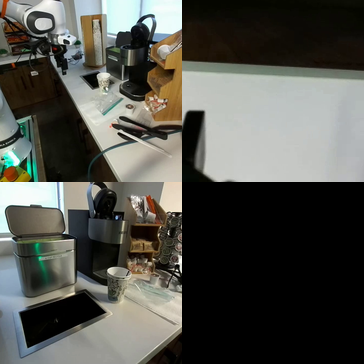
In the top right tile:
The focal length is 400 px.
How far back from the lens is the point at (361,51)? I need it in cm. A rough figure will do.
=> The camera is 57 cm from the point at (361,51).
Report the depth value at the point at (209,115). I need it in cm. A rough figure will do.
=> Looks like 36 cm.
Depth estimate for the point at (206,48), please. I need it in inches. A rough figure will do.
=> Around 19 in.
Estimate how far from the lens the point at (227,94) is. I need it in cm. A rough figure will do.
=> Depth: 36 cm.
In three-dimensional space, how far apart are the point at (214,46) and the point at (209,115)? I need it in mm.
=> Around 161 mm, point to point.
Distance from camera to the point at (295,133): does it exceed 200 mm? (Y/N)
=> Y
